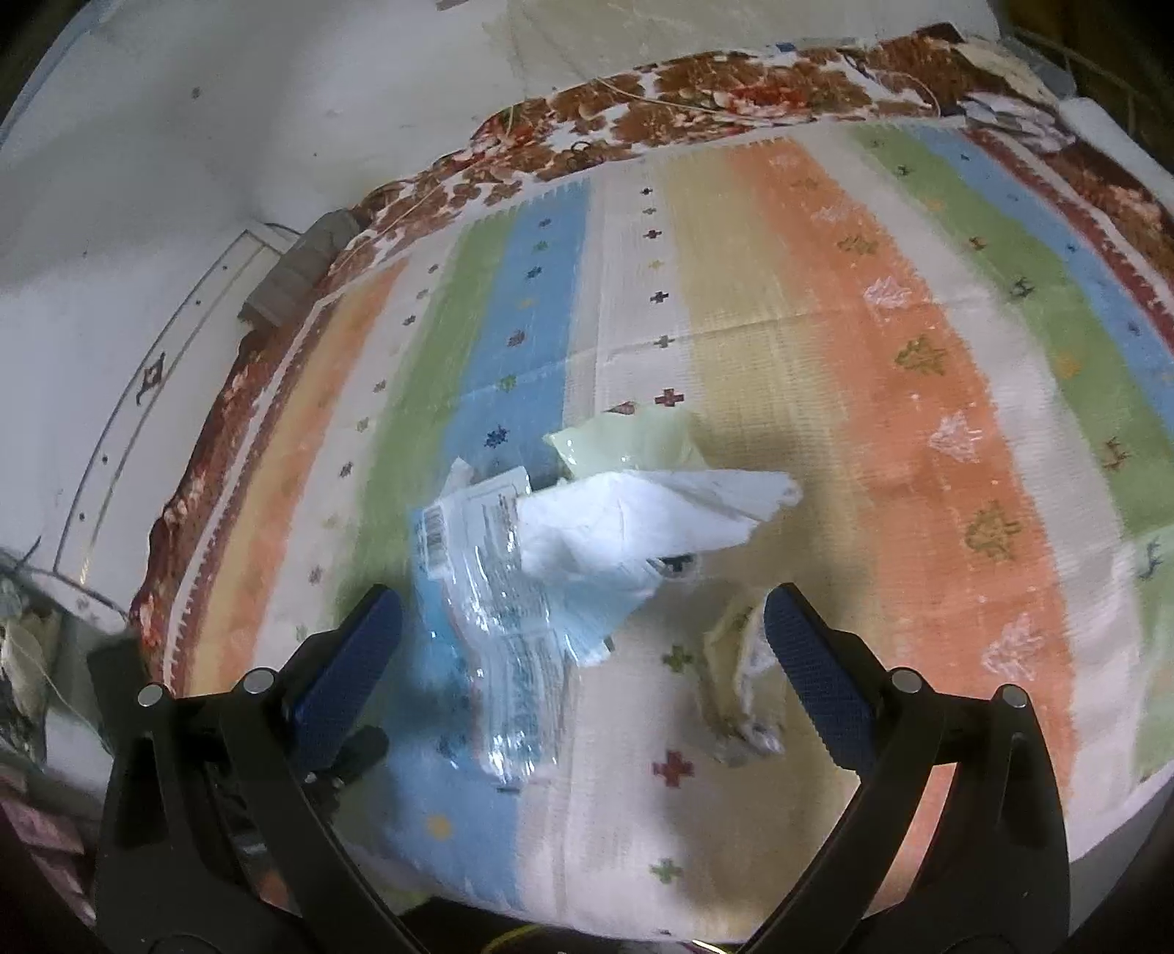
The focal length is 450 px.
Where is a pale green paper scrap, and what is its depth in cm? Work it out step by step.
Pixel: (624, 445)
Opposite edges: (550, 445), (692, 434)
Span in pixels = sqrt((692 - 550)^2 + (445 - 434)^2) = 142 px
Actual span ≈ 8.1 cm
Distance from the camera = focal length * actual span / span in pixels = 450 * 8.1 / 142 = 25.7 cm
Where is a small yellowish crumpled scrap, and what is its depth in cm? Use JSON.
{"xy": [738, 676], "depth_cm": 17.6}
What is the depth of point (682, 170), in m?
0.508
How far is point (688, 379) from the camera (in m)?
0.317
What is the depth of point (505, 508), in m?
0.247
